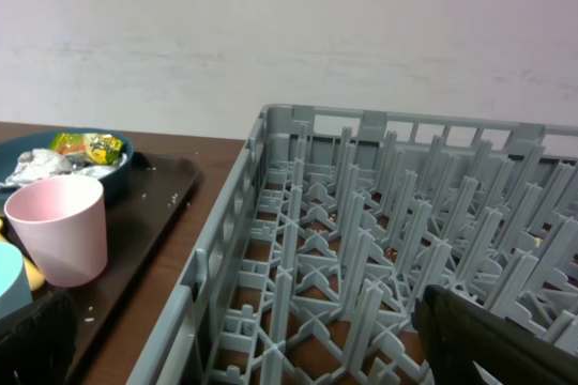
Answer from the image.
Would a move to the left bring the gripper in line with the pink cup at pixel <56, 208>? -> Yes.
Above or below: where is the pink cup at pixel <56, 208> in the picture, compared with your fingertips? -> The pink cup at pixel <56, 208> appears above the fingertips in the picture.
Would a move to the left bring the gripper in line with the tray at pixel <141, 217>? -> Yes.
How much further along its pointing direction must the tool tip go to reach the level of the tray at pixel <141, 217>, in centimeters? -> 29.0 centimeters.
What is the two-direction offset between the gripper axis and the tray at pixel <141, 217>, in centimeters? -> Move the gripper 11.8 centimeters left and 12.9 centimeters down.
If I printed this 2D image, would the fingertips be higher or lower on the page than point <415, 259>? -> In the 2D image, the fingertips appear lower than point <415, 259>.
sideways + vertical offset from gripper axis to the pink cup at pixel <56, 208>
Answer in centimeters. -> You'd move 17.4 centimeters left and 7.9 centimeters down.
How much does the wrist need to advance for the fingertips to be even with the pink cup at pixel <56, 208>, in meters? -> 0.216 meters more.
